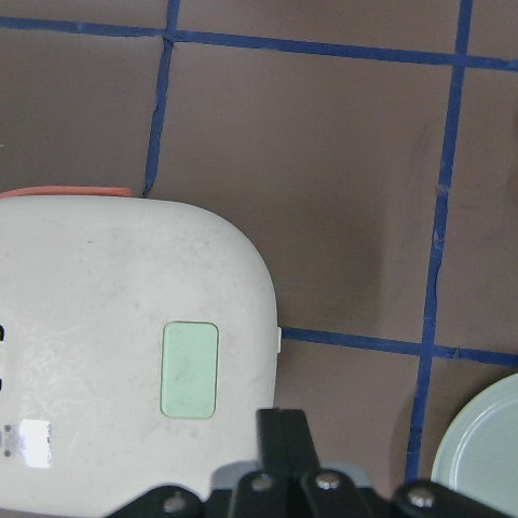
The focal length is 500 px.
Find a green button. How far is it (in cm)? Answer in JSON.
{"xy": [191, 342], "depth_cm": 23.3}
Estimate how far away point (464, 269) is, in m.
0.408
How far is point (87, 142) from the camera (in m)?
0.428
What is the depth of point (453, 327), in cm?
40.8
